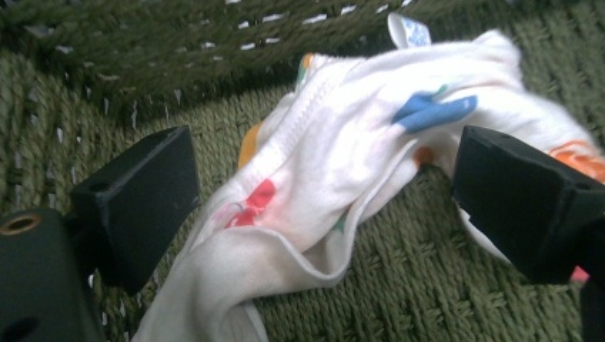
**Question:** How distant is the spot at (x=283, y=298) from the spot at (x=587, y=69)? In cm, please. Roughly is fine. Say it as you would aloud.
**Answer:** Eighteen centimetres

**Question:** How distant is the spot at (x=136, y=270) from the spot at (x=435, y=217)? In cm, please. Roughly is fine. Say it as you would aloud.
**Answer:** Twelve centimetres

**Question:** How distant is the spot at (x=572, y=294) from the spot at (x=46, y=231)? In cm, please. Roughly is fine. Say it as you would aloud.
**Answer:** Eighteen centimetres

